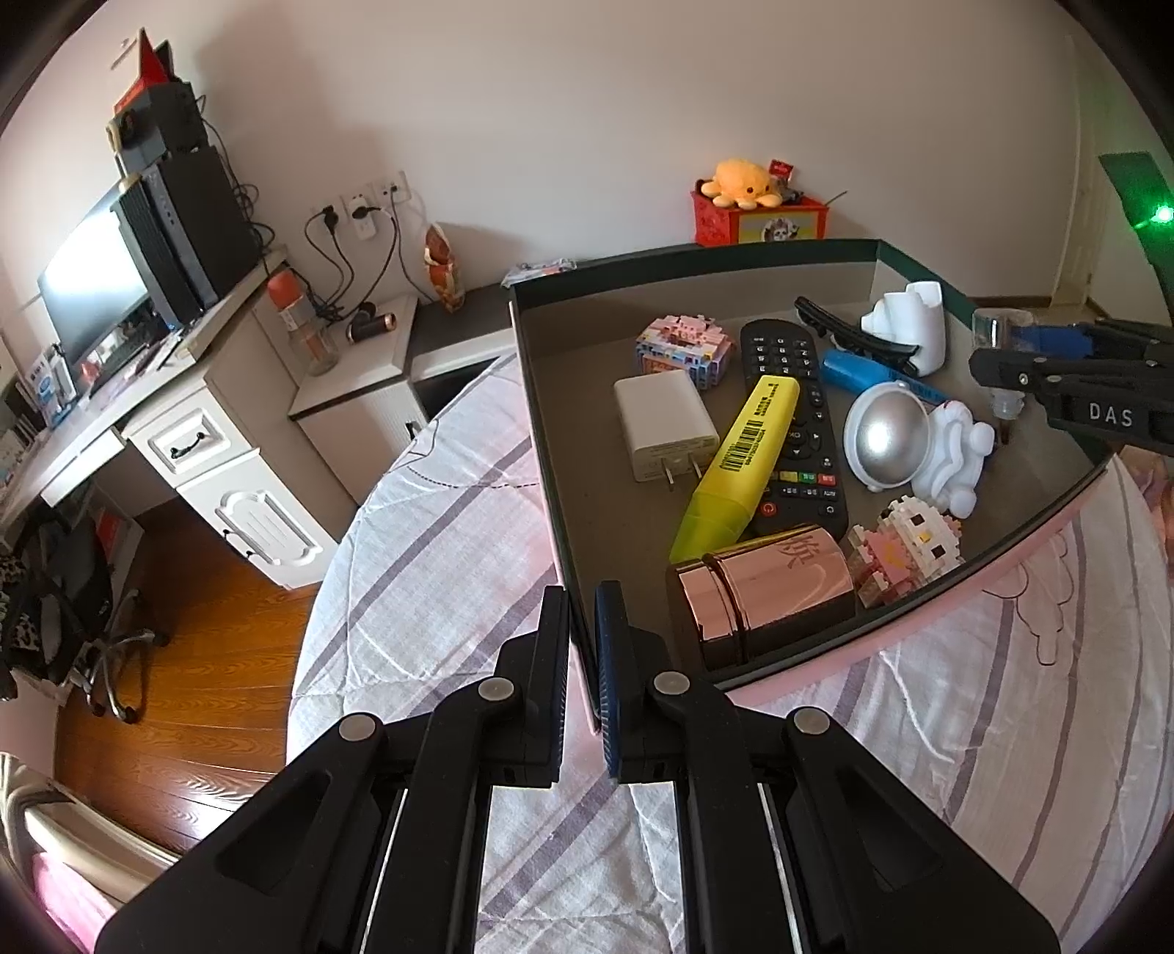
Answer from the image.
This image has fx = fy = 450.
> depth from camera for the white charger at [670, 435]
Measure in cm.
18.9 centimetres
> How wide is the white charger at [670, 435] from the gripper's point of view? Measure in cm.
3.9 centimetres
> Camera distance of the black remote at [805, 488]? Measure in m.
0.172 metres
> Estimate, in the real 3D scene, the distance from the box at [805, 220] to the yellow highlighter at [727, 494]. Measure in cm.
115.4 centimetres
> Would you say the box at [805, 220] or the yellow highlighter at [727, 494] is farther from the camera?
the box
